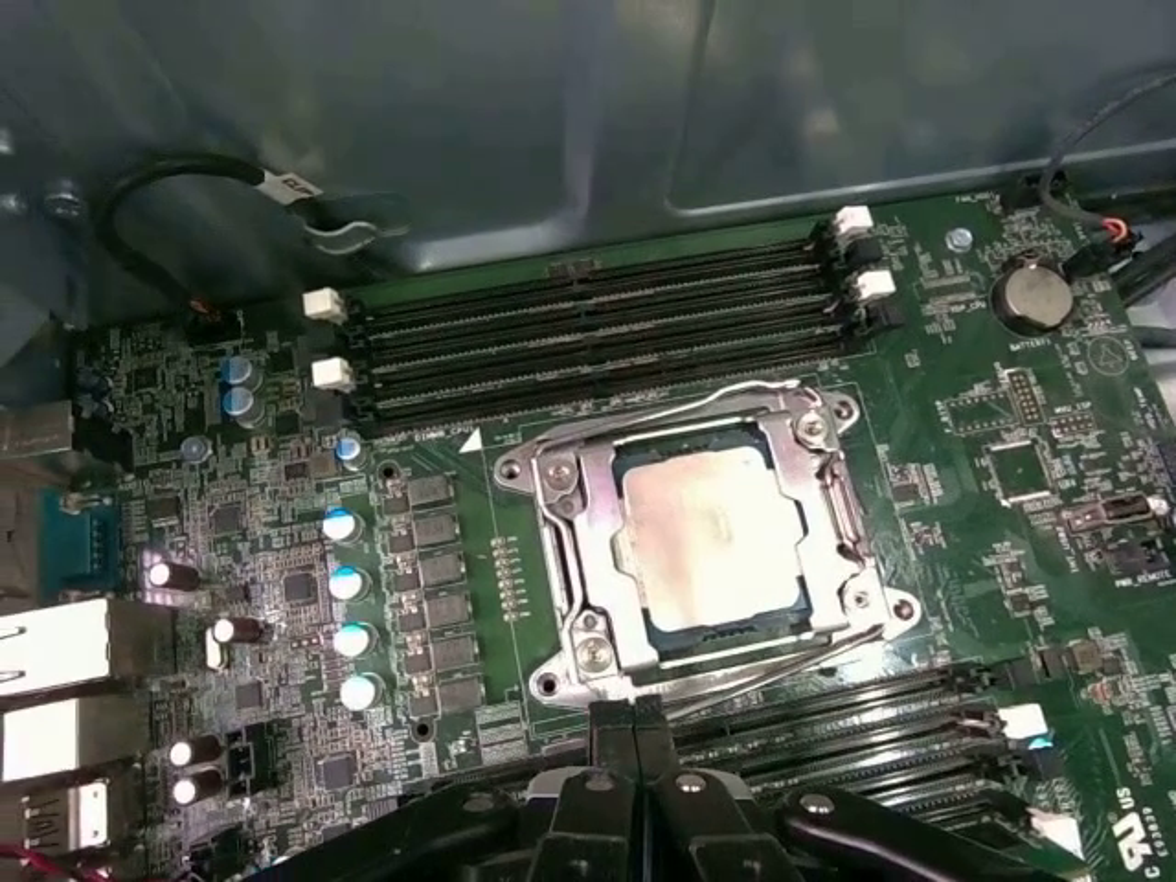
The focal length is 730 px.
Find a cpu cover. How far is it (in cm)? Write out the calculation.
Position in the image: (581, 554)
Edge pixels: (667, 409), (734, 691)
Size in the image = sqrt((734 - 667)^2 + (691 - 409)^2) = 290 px
True size: about 7.6 cm
Distance = focal length * true size / size in the image = 730 * 7.6 / 290 = 19.1 cm
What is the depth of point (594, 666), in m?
0.179
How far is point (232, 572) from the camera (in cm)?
18.6
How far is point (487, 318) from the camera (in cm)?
20.6
